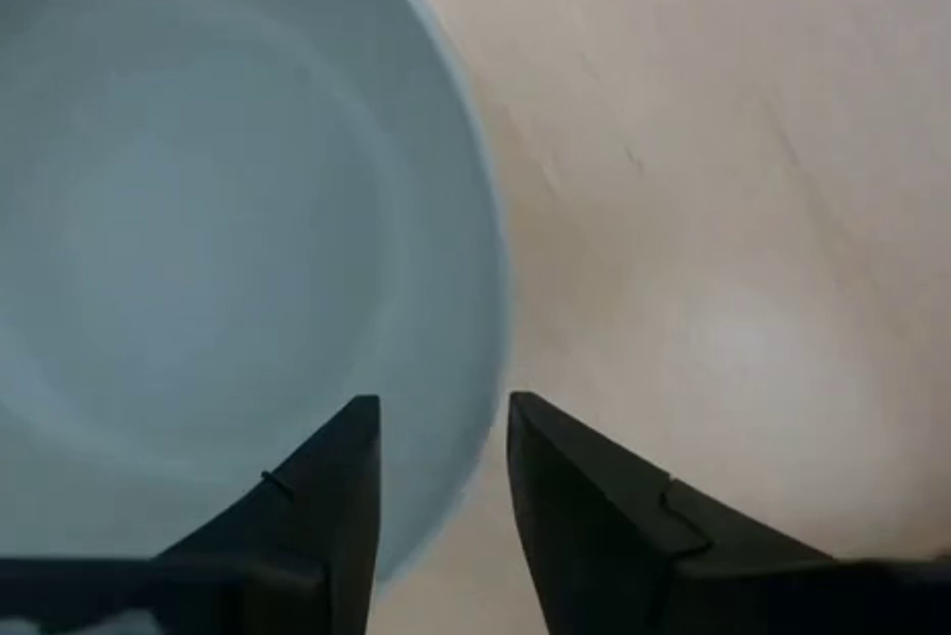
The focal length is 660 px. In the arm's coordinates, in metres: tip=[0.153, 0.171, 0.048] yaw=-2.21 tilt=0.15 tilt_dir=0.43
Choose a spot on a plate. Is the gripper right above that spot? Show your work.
Plate: pixel (111, 211)
Going straight down, the gripper lands at: (452, 319)
Error right in the picture ≈ -0.085 m
Error up in the picture ≈ 0.025 m
Picture right, in the arm's axes = (cos(yaw), sin(yaw)) = (cos(-2.21), sin(-2.21)) = (-0.597, -0.803)
Picture up, in the arm's axes = (-sin(yaw), cos(yaw)) = (0.803, -0.597)
Move = error right × picture right + error up × picture up = -0.085 × (-0.597, -0.803) + 0.025 × (0.803, -0.597) = (0.071, 0.053) m
Goal = tip + move = (0.153, 0.171) + (0.071, 0.053) = (0.224, 0.224) m
Distance to move = √(0.071² + 0.053²) = 0.089 m
Lined up (within 0.02 m)? 0.089 ≥ 0.02, so no
